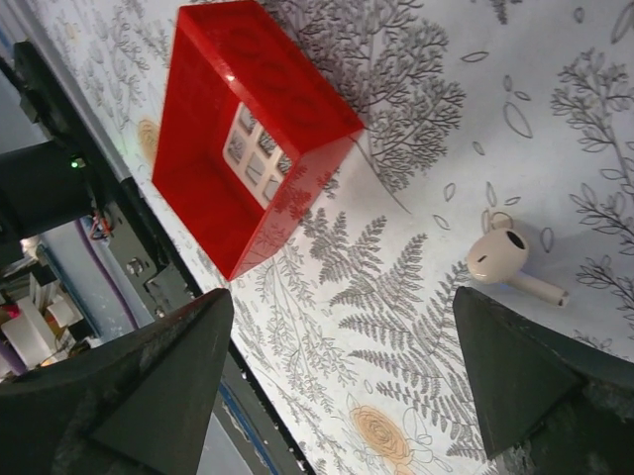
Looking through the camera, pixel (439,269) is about 15.5 cm away.
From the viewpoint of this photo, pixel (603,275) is 11.5 cm away.
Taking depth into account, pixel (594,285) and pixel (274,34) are 13.4 cm apart.
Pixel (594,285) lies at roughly 11.7 cm from the camera.
